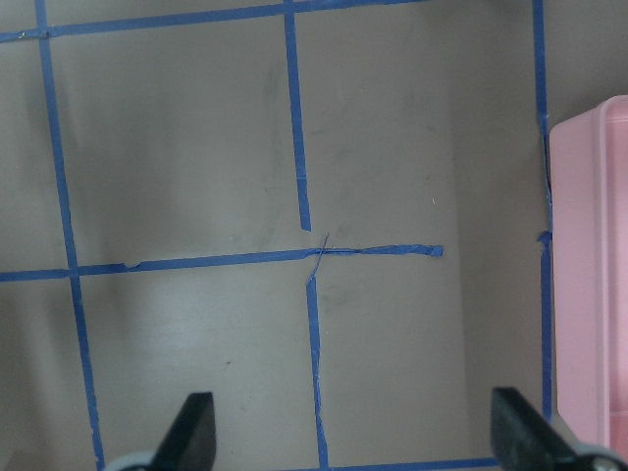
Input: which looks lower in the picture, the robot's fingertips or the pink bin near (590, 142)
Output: The robot's fingertips
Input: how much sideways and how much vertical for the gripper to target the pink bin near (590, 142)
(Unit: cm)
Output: Right by 20.7 centimeters, up by 11.4 centimeters
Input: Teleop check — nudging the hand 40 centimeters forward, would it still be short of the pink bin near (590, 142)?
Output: No
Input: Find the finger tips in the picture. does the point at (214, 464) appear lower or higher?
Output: Lower
